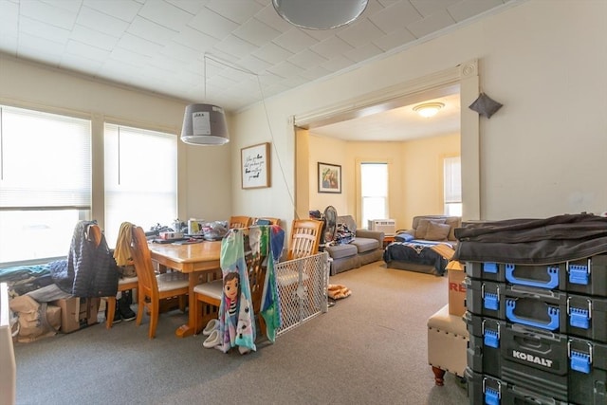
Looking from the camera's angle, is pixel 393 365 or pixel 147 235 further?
pixel 147 235

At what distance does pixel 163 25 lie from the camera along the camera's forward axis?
2.29 meters

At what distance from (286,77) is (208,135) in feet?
4.13

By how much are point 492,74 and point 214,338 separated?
298 centimetres

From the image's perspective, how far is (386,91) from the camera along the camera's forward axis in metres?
2.74

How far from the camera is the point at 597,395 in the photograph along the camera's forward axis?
1028mm

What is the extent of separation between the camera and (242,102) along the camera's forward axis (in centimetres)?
413

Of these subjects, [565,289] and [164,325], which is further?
[164,325]

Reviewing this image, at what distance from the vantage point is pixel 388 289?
3730 mm

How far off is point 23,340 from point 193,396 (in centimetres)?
185

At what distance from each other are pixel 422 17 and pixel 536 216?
170 centimetres

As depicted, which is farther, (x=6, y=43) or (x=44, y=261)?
(x=44, y=261)

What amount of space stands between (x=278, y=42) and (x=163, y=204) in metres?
2.59

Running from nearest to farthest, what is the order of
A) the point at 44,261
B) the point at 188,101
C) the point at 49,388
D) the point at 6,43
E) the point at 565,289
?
1. the point at 565,289
2. the point at 49,388
3. the point at 6,43
4. the point at 44,261
5. the point at 188,101

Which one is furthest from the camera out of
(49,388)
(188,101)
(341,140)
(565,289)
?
(341,140)

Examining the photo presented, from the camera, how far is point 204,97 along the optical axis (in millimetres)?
3910

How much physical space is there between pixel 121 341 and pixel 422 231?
202 inches

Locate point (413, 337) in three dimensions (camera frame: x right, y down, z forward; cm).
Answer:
(94, 114, 242)

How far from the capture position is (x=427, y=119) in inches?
197

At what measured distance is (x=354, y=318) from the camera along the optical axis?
111 inches

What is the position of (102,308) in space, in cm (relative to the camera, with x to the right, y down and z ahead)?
(-218, 115, 309)

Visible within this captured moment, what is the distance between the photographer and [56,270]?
271 cm

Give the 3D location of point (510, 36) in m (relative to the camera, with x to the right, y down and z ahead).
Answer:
(1.50, -1.20, 2.06)
